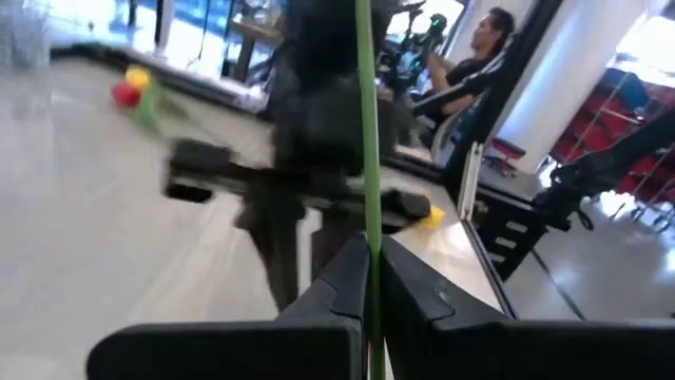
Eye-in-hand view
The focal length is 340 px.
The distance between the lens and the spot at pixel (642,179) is 340.8 cm.
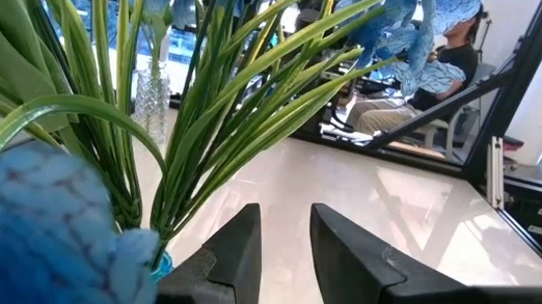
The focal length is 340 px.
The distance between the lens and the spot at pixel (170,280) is 5.9 cm.
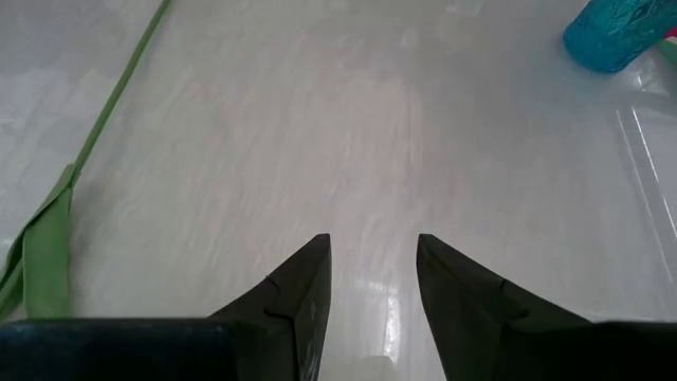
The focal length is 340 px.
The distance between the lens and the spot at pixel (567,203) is 24.5 cm.
